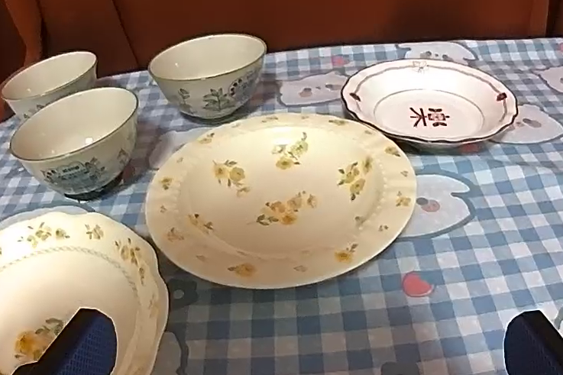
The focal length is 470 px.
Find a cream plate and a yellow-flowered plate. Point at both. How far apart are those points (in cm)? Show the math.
Cream plate: at (289, 199), depth ~ 37.9 cm
Yellow-flowered plate: at (0, 303), depth ~ 29.4 cm
Offset across the image ~ 23.3 cm
Depth offset = 37.9 - 29.4 = 8.5 cm
Total distance = sqrt(offset across the image**2 + depth offset**2) = sqrt(23.3**2 + 8.5**2) = 24.8 cm
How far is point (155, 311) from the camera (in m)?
0.265
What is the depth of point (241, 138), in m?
0.415
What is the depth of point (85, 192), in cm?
38.3
